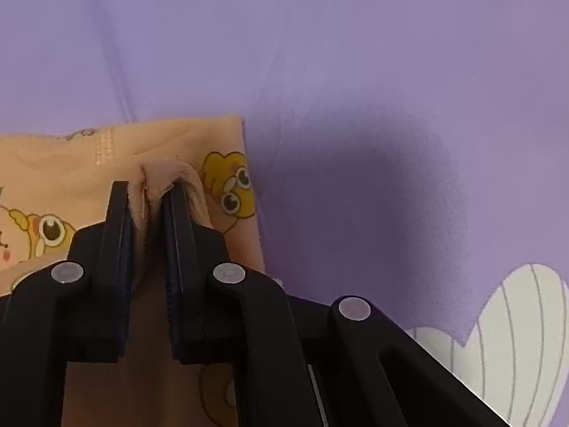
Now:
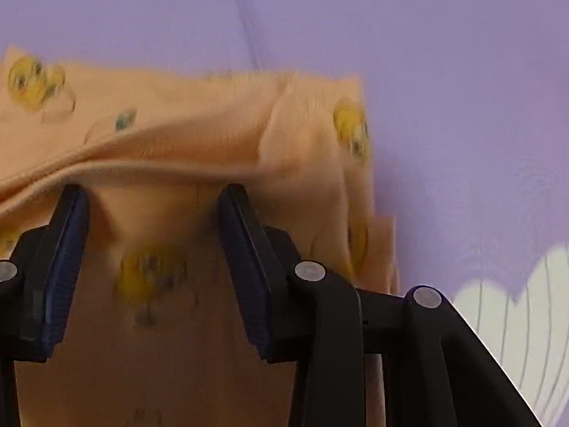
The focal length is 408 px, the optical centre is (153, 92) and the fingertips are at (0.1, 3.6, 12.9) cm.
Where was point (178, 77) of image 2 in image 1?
[43, 140]
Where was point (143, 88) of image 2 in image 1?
[11, 158]
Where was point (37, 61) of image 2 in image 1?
out of view
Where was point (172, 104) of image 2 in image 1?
[39, 172]
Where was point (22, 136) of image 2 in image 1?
out of view
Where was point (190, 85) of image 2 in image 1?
[52, 148]
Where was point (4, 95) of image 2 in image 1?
out of view
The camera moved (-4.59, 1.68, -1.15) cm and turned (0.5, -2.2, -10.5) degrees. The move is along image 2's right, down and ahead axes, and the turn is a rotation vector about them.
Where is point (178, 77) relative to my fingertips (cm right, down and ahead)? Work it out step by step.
In image 1: (43, 140)
Lens distortion: small
Corrected for the turn = (43, 140) rotated by (-0.5, 2.2, 10.5) degrees = (52, 124)
Parallax in x = 52 - 178 = -126 px
Pixels from centre = 52 - 153 = -101 px
Depth = (focal length * move right - pixels from centre * move ahead) / parallax = (408 * (-4.59) - (-101) * (-1.15)) / (-126) = (-1872.72 - 116.15) / (-126) = -1988.87 / (-126) = 15.8 cm
Right of the camera = (x - centre x) * depth / focal length = (178 - 153) * 15.8 / 408 = 1.0 cm
Down from the camera = (y - centre y) * depth / focal length = (77 - 92) * 15.8 / 408 = -0.6 cm
From the fingertips = (right, down, depth) - fingertips = (1.0, -0.6, 15.8) - (0.1, 3.6, 12.9) = (0.9, -4.2, 2.9) cm
If I closed now, would that point be between the fingertips? no
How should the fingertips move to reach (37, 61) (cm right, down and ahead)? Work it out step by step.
In image 1: out of view, so can't triangulate
Depth by eye ≈ 16.7 cm
Right of the camera ≈ -4.9 cm
Down from the camera ≈ -1.3 cm
From the fingertips = (right, down, depth) - fingertips = (-4.9, -1.3, 16.7) - (0.1, 3.6, 12.9) = (-5.0, -4.9, 3.8) cm
If I closed now, would that point be between the fingertips? no
